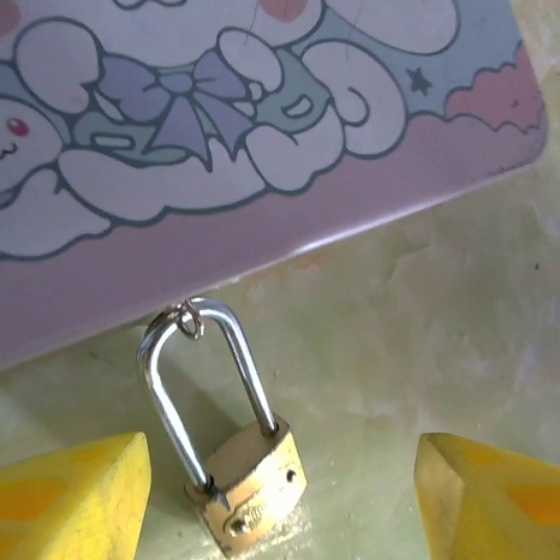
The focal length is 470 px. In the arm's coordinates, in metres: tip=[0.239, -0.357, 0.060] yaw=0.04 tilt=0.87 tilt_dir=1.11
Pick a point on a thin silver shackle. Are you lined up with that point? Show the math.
Thin silver shackle: at (197, 309)
Where the gripper would land if lowered straight down: (203, 415)
Gap right in the picture ≈ -0.018 m
Gap up in the picture ≈ 0.023 m
Picture right, in the arm's axes = (cos(yaw), sin(yaw)) = (cos(0.04), sin(0.04)) = (0.999, 0.040)
Picture up, in the arm's axes = (-sin(yaw), cos(yaw)) = (-0.040, 0.999)
Move = gap right · picture right + gap up · picture up = -0.018 · (0.999, 0.040) + 0.023 · (-0.040, 0.999) = (-0.019, 0.022) m
Target = tip + move = (0.239, -0.357) + (-0.019, 0.022) = (0.220, -0.335) m
Length of the move = √((-0.019)² + 0.022²) = 0.029 m
Lined up (within 0.02 m)? 0.029 ≥ 0.02, so no
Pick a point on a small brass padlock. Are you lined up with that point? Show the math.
Small brass padlock: at (248, 484)
Where the gripper would land if lowered straight down: (203, 415)
Gap right in the picture ≈ 0.004 m
Gap up in the picture ≈ -0.016 m
Picture right, in the arm's axes = (cos(yaw), sin(yaw)) = (cos(0.04), sin(0.04)) = (0.999, 0.040)
Picture up, in the arm's axes = (-sin(yaw), cos(yaw)) = (-0.040, 0.999)
Move = gap right · picture right + gap up · picture up = 0.004 · (0.999, 0.040) + (-0.016) · (-0.040, 0.999) = (0.005, -0.016) m
Target = tip + move = (0.239, -0.357) + (0.005, -0.016) = (0.244, -0.373) m
Length of the move = √(0.005² + (-0.016)²) = 0.017 m
Lined up (within 0.02 m)? 0.017 < 0.02, so yes
